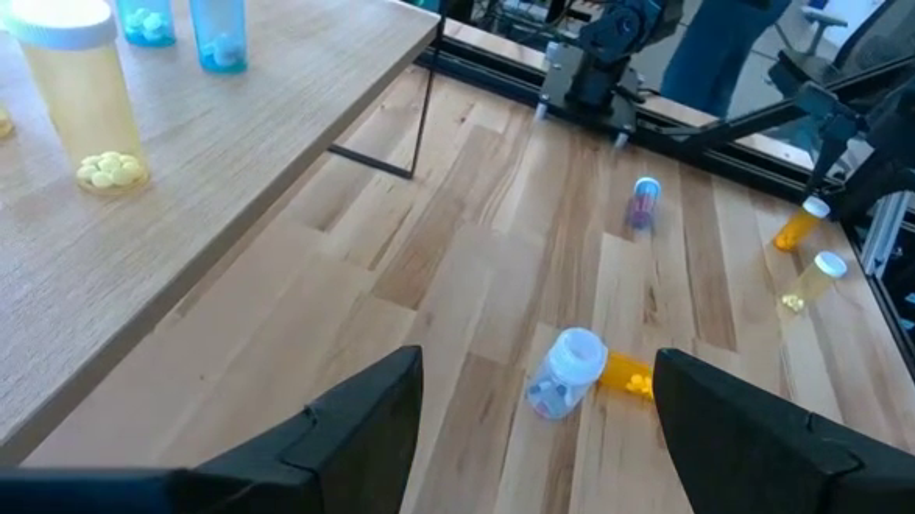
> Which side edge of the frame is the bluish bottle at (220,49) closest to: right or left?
left
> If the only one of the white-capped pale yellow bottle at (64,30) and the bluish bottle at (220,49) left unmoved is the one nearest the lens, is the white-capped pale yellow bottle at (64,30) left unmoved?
yes
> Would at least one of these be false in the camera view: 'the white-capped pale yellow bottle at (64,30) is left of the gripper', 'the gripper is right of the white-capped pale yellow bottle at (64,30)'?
no
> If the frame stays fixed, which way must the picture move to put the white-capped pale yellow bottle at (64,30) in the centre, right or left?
right
